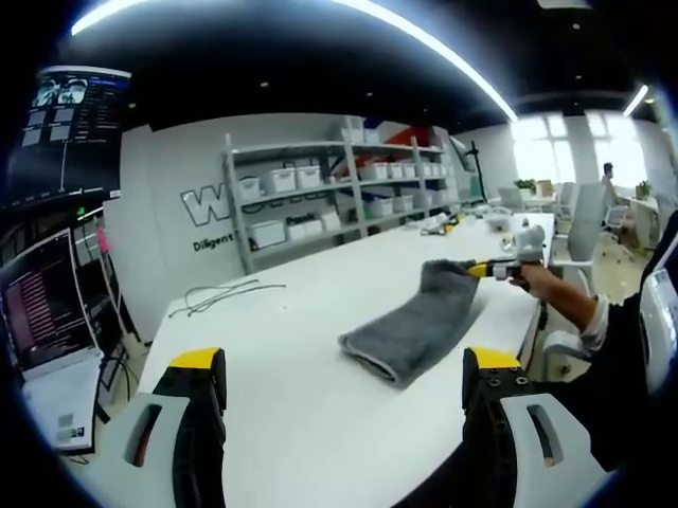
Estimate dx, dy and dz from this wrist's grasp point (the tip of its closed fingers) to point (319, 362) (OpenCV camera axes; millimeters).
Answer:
(-42, 157, 265)

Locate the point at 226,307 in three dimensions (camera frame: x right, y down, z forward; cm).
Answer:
(-43.6, 20.3, 74.4)

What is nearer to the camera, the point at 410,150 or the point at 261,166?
the point at 261,166

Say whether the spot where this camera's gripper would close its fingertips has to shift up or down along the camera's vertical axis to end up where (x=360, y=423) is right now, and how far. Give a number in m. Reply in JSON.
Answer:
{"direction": "down", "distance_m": 0.179}

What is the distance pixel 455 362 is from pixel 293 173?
2.402 meters

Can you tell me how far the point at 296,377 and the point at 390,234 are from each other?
4.261 feet

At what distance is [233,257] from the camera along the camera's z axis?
260.8cm

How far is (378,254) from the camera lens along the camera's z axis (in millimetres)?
1088

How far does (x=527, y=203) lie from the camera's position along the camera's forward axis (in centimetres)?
229.4

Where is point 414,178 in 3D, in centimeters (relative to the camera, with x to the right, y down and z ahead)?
(122.7, -127.7, 357.8)

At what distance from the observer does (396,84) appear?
8.883ft

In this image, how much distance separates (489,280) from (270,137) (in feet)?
10.346

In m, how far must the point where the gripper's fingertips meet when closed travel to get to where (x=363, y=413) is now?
0.221

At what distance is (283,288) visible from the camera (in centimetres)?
85.4

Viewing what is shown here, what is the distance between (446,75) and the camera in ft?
8.032

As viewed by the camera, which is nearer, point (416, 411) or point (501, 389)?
point (501, 389)

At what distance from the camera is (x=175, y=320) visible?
26.54 inches

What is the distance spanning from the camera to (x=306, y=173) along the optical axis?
2.435m

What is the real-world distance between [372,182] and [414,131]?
2.735 m

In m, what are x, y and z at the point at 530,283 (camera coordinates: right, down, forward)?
(0.388, 0.063, 0.344)

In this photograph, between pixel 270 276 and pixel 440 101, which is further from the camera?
pixel 440 101

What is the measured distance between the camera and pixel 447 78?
2.544 meters

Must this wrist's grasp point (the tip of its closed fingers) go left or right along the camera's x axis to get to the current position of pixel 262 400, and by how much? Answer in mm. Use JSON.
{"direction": "left", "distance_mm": 132}

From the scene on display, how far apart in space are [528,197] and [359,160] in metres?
2.969

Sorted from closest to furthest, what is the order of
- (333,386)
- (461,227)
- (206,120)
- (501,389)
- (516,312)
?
(501,389) < (333,386) < (516,312) < (461,227) < (206,120)

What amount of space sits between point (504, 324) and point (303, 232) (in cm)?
261.0

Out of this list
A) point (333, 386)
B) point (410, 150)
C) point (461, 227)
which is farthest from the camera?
point (410, 150)
